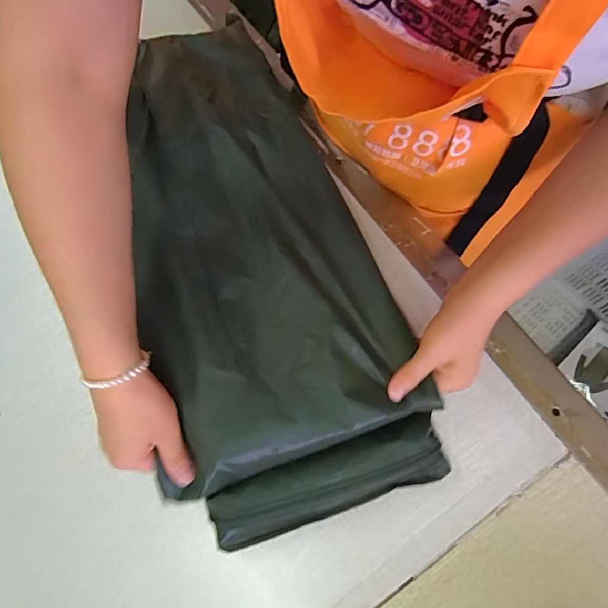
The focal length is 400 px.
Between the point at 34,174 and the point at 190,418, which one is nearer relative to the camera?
the point at 34,174

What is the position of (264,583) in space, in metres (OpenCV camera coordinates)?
(-0.036, 0.253, 0.349)

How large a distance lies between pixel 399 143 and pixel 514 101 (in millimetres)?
168

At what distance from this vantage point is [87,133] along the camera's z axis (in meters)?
0.27

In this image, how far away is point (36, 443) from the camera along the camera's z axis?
40.6cm

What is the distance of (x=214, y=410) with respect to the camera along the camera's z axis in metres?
0.34

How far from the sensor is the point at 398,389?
1.123 ft

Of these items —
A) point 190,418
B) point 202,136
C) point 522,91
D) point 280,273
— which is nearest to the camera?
point 522,91

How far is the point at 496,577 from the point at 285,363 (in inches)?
10.74

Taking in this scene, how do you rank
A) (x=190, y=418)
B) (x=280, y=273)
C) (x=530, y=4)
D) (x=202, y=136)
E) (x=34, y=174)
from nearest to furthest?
(x=530, y=4)
(x=34, y=174)
(x=190, y=418)
(x=280, y=273)
(x=202, y=136)

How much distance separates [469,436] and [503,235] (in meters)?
0.19

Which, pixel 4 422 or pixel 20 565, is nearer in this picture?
pixel 20 565

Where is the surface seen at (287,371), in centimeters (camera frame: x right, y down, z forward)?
(-1.4, 5.9, 34.3)

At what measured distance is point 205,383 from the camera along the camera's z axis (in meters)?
0.34

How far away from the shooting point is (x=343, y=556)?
353 millimetres

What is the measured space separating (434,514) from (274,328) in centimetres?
22.8

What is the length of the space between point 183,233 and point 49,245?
0.12 m

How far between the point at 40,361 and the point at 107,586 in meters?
0.23

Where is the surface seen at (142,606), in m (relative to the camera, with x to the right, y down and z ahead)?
(-0.145, 0.272, 0.349)

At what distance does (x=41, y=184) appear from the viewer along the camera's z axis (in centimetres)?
25.9

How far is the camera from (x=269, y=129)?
0.42m

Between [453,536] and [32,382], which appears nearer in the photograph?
[453,536]

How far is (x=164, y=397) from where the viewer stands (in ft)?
1.05
